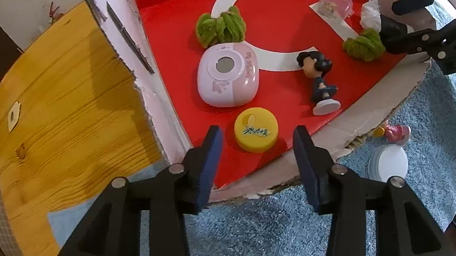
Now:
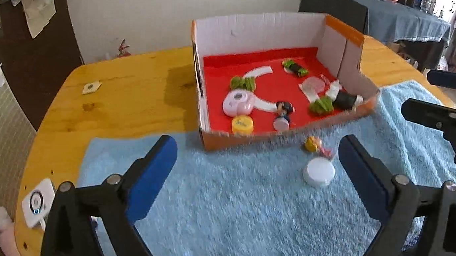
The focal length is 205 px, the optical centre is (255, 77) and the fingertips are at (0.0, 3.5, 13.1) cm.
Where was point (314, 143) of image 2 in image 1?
[382, 126]
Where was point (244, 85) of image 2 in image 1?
[225, 32]
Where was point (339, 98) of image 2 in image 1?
[382, 28]
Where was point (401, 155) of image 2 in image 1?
out of view
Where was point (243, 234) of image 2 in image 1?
out of view
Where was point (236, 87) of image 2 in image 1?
[212, 40]
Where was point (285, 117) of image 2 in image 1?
[325, 85]
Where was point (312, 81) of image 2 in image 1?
out of view
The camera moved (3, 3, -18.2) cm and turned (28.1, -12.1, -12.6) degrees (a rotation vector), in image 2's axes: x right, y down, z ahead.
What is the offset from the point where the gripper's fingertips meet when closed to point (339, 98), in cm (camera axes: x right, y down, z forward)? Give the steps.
In image 1: (382, 28)
Lens distortion: too large to triangulate
Depth by eye ≈ 32.4 cm
Right of the camera ≈ 14.2 cm
Down from the camera ≈ 3.6 cm
Offset = (right, down, depth) − fingertips = (14.2, 3.6, 32.4) − (0.0, 3.5, 13.1) = (14.2, 0.1, 19.3) cm
Would closing now pinch that exact spot? no
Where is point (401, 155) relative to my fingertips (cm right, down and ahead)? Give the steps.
In image 1: out of view, so can't triangulate
Depth by eye ≈ 23.0 cm
Right of the camera ≈ 21.7 cm
Down from the camera ≈ 11.6 cm
Offset = (right, down, depth) − fingertips = (21.7, 11.6, 23.0) − (0.0, 3.5, 13.1) = (21.7, 8.1, 9.9) cm
Would closing now pinch that exact spot? no
